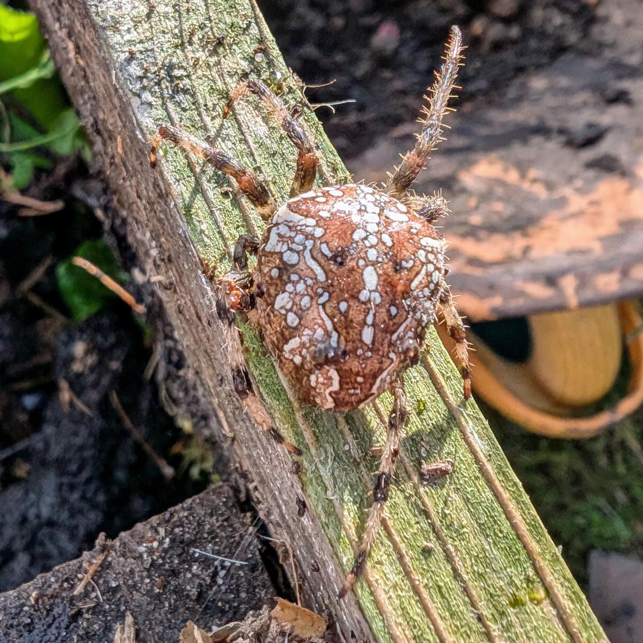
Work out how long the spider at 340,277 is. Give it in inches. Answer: Somewhere around 1.6 inches.
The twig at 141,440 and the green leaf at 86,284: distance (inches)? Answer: Approximately 0.7 inches.
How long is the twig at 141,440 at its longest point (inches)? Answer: Around 0.4 inches long.
